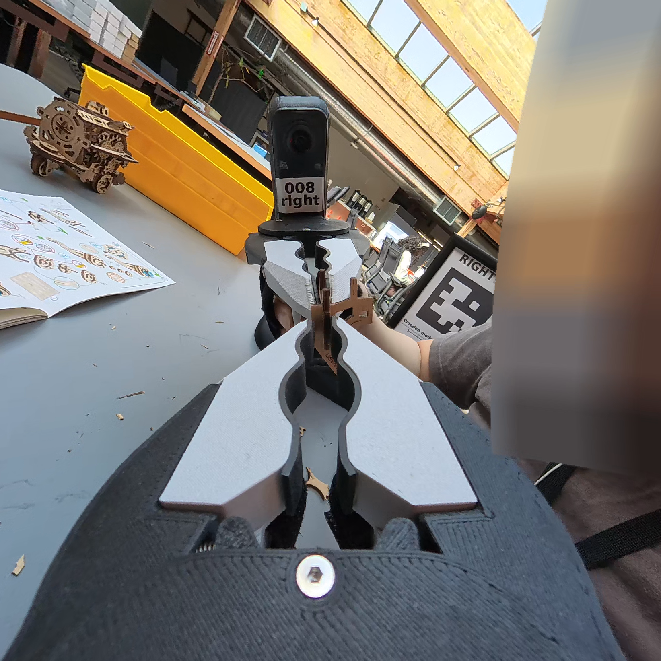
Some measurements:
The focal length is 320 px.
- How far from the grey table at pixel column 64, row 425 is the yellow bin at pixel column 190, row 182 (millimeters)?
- My estimate is 436 millimeters.
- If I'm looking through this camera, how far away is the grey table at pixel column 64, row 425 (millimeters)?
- The camera is 164 millimeters from the grey table at pixel column 64, row 425.
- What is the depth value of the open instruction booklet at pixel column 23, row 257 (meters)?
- It's 0.229 meters away.
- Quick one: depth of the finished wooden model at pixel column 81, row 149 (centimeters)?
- It's roughly 35.5 centimeters from the lens.
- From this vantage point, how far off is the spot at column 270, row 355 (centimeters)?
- About 10.7 centimeters from the camera.
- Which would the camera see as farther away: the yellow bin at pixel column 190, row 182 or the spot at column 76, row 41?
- It's the spot at column 76, row 41.
